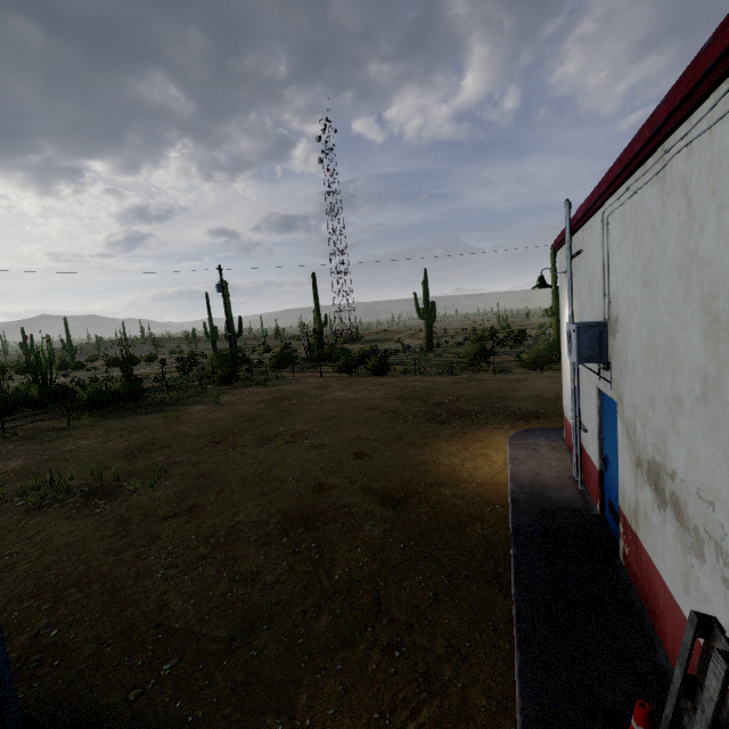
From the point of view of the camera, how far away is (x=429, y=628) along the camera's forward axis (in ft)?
13.8

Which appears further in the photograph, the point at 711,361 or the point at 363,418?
the point at 363,418

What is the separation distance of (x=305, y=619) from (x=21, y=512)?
26.3ft

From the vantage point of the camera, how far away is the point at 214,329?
157ft

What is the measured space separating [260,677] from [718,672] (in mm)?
3886

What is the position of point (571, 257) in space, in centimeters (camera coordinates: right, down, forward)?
(388, -200, 683)

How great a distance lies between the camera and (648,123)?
3146 mm

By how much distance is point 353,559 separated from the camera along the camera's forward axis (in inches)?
217

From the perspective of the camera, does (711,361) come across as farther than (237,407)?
No

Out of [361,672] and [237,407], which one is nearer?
[361,672]

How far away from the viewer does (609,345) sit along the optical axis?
16.2ft

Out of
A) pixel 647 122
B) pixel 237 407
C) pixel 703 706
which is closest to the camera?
pixel 703 706

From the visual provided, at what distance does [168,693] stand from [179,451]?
353 inches

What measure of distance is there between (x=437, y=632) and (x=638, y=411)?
333cm

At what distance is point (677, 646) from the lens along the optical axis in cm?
333

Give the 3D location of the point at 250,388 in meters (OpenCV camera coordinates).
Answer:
(-7.59, 1.62, 24.16)

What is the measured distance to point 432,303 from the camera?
41344 mm

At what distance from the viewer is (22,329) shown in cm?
5978

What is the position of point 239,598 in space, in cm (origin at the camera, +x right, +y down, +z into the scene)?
(-168, 316, 491)

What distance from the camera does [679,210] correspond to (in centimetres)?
288

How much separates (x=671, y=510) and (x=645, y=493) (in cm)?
67

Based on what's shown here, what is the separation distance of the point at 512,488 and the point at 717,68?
6.66 metres

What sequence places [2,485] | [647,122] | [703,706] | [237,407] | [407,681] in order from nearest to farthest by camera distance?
[703,706], [647,122], [407,681], [2,485], [237,407]
